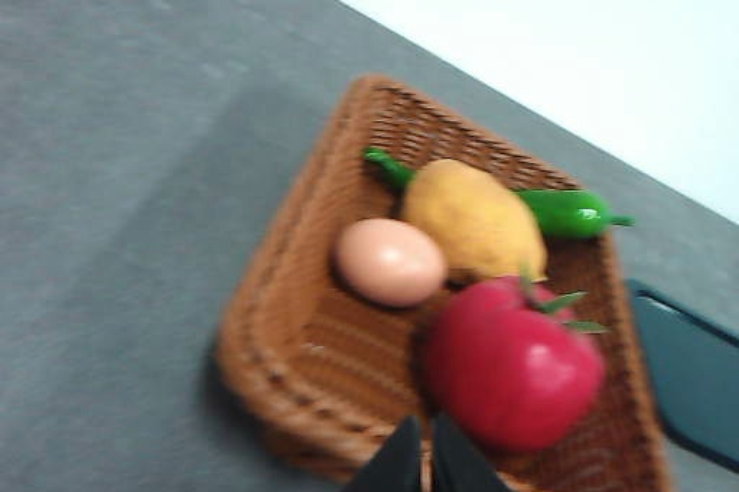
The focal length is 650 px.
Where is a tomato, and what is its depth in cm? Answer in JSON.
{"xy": [513, 368], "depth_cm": 26.7}
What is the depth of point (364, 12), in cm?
69.9
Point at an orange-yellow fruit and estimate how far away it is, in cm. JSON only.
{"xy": [477, 217], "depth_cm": 35.9}
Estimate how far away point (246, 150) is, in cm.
41.0
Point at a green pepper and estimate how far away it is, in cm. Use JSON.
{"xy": [567, 209], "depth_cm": 41.8}
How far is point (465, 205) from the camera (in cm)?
36.0
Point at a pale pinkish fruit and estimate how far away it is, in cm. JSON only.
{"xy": [388, 260], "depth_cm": 32.5}
